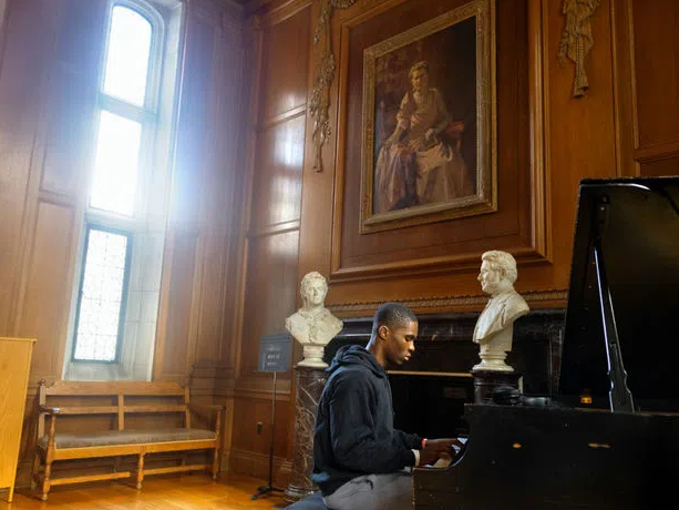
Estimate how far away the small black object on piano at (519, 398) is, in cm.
212.9
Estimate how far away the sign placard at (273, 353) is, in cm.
468.8
